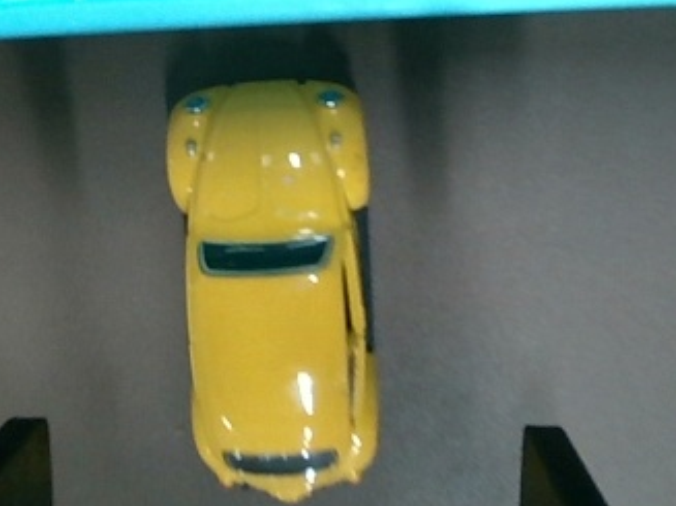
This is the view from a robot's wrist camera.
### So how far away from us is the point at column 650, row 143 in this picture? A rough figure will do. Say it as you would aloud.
twenty centimetres

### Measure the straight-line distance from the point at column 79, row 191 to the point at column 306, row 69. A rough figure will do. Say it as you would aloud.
seven centimetres

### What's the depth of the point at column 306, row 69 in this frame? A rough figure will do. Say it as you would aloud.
twenty centimetres

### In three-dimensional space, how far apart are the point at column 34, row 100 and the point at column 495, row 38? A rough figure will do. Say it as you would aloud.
twelve centimetres

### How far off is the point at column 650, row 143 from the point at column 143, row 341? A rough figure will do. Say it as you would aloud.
fourteen centimetres

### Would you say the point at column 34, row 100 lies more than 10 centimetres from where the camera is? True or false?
true

